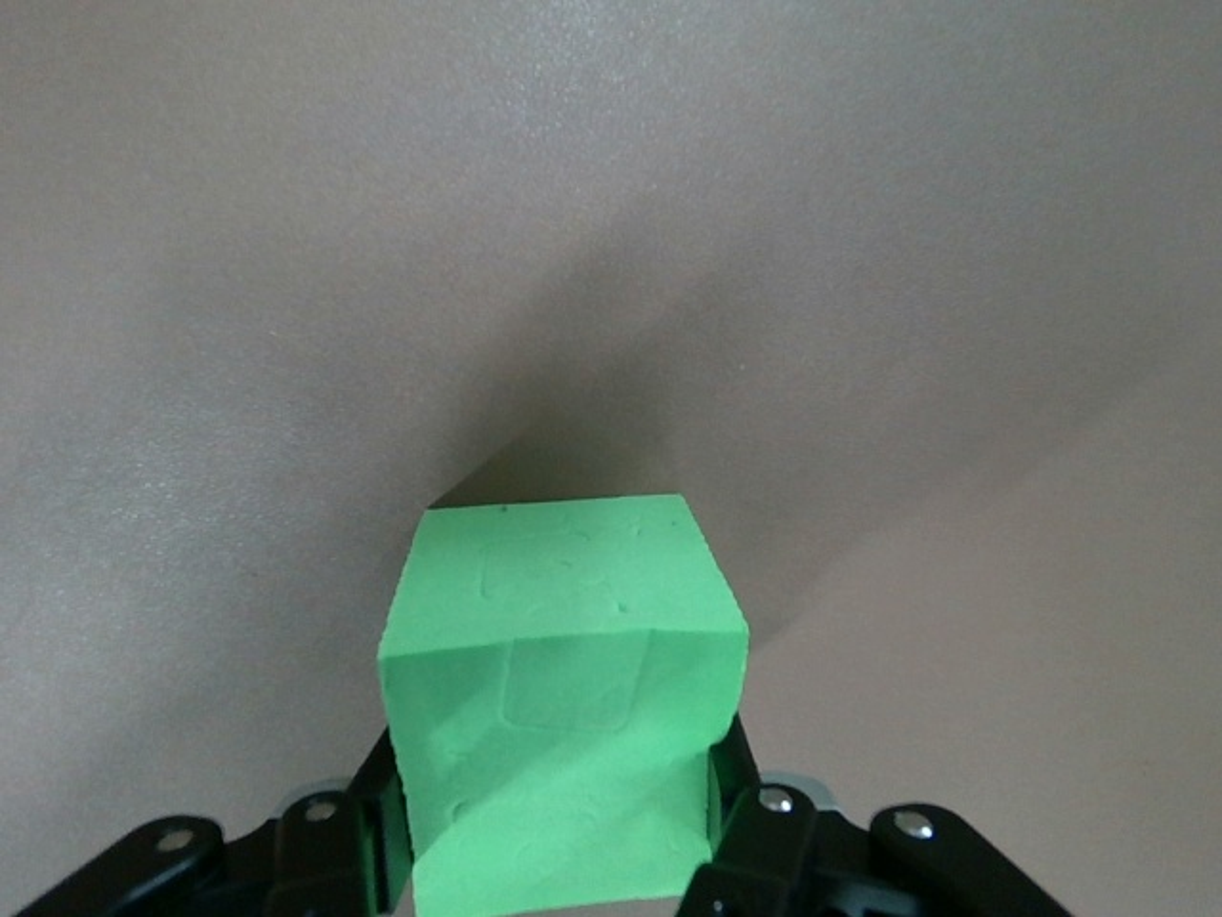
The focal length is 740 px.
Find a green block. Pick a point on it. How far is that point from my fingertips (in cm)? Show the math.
Where the fingertips would meet: pixel (567, 730), depth ≈ 16.4 cm
Green block: pixel (562, 654), depth ≈ 12.3 cm
Ahead = object depth - fingertip depth = 12.3 - 16.4 = -4.1 cm
Right of the fingertips ≈ 0.2 cm
Down from the fingertips ≈ -2.8 cm
Total distance = √(ahead² + right² + down²) = √((-4.1)² + 0.2² + (-2.8)²) = 5.0 cm
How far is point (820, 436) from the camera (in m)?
0.175
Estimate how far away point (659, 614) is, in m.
0.128
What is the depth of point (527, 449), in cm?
16.8
